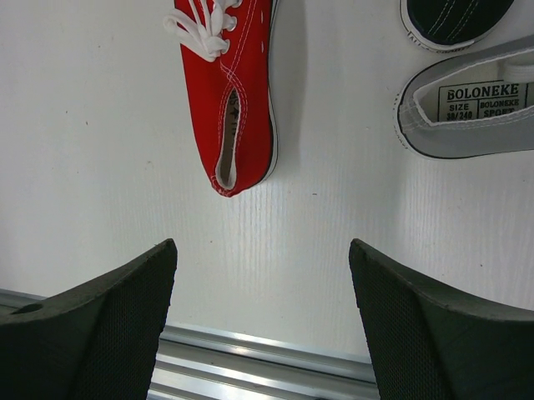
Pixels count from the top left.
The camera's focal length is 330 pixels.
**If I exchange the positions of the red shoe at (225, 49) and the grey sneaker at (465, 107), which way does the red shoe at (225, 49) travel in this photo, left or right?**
Right.

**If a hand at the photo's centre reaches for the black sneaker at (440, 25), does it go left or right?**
Right.

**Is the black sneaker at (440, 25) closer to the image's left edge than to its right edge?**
No.

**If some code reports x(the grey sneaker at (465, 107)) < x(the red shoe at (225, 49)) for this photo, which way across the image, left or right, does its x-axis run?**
Left.

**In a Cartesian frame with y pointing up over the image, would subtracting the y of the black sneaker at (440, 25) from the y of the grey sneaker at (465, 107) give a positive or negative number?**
Negative.

